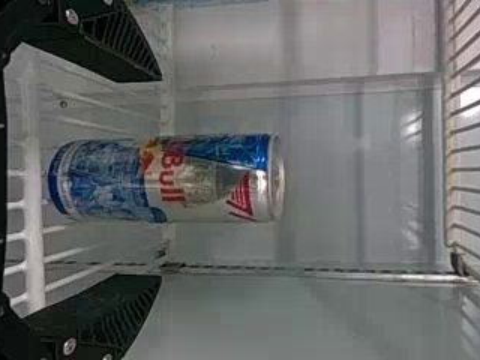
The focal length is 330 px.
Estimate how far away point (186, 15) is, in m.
0.34
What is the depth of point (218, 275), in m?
0.31
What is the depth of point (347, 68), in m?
0.32
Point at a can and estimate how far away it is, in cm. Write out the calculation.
Location: (170, 179)
Edges: (165, 137), (167, 221)
Apparent size = sqrt((167 - 165)^2 + (221 - 137)^2) = 84 px
Physical size ≈ 4.7 cm
Distance from the camera = focal length * physical size / apparent size = 330 * 4.7 / 84 = 18.5 cm
